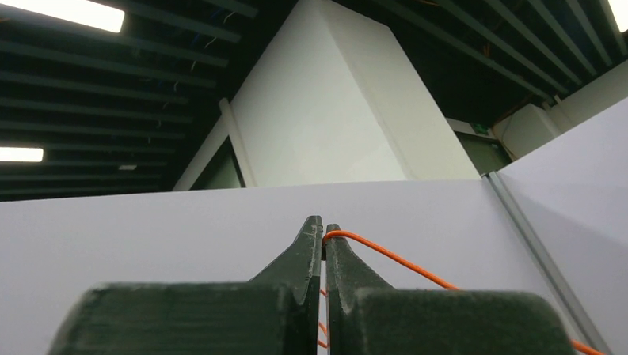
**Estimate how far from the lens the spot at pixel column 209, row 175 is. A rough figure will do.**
7 ft

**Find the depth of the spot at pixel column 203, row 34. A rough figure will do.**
5 ft

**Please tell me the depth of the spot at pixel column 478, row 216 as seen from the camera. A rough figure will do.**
2 ft

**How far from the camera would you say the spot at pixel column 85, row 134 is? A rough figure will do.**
6 ft

